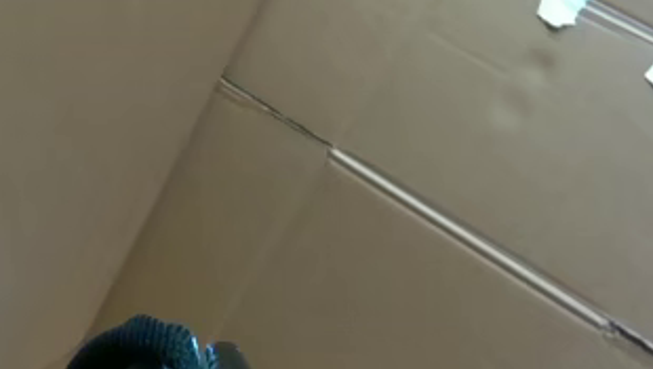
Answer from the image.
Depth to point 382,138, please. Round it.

around 87 cm

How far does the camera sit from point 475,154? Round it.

around 86 cm

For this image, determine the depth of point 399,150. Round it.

around 87 cm

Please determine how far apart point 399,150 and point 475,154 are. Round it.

around 9 cm

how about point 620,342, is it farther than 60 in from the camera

no

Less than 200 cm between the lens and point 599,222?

yes

